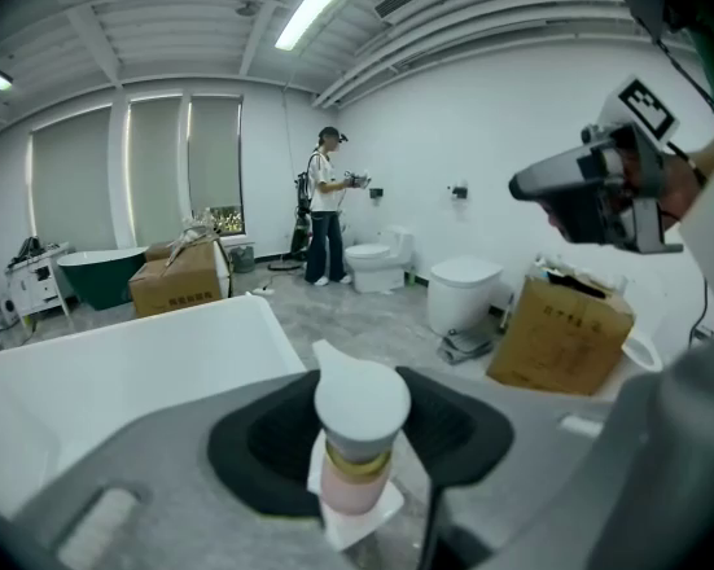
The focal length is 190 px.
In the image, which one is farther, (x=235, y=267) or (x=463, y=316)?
(x=235, y=267)

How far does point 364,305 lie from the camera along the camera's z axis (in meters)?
1.772

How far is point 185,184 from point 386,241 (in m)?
2.718

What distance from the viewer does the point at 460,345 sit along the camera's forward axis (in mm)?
1218

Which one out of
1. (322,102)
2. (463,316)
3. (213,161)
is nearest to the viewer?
(463,316)

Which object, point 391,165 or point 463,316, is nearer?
point 463,316

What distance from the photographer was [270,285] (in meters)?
2.048

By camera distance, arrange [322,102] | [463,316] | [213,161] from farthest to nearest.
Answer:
[322,102], [213,161], [463,316]

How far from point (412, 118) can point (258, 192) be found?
2282mm

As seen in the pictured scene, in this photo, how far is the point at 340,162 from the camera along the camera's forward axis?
9.472 ft

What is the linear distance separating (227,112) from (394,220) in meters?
2.810

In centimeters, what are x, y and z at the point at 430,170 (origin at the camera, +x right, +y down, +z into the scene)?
(77.9, -118.5, 178.9)

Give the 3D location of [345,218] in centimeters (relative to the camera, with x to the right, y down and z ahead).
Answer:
(-18.8, -109.8, 310.2)

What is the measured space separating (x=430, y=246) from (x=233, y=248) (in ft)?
8.510

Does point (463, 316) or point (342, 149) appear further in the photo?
point (342, 149)

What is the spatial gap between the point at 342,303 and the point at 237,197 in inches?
88.26

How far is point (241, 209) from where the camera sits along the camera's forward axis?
2.491 m

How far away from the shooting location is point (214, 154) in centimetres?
197.9

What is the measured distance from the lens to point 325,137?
152.5 centimetres

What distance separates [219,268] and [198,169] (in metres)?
1.857

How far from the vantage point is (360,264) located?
184.1 centimetres

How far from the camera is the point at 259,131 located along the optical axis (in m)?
2.160

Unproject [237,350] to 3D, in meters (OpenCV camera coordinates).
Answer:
(-0.413, 0.234, 0.607)
